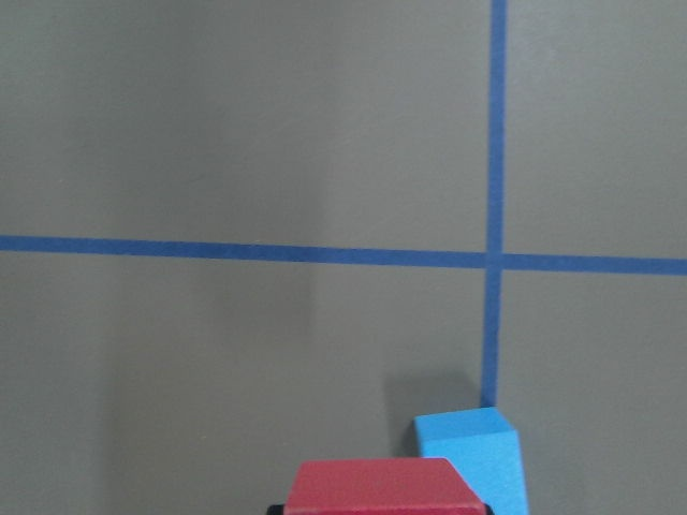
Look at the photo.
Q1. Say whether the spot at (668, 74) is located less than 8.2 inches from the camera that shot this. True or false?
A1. False

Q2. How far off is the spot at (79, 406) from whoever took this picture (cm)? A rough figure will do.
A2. 31

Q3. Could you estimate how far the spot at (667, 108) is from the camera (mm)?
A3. 305

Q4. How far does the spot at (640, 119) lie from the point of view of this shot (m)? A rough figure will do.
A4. 0.31

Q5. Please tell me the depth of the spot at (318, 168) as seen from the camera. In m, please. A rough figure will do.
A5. 0.31

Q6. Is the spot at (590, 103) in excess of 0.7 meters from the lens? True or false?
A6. False

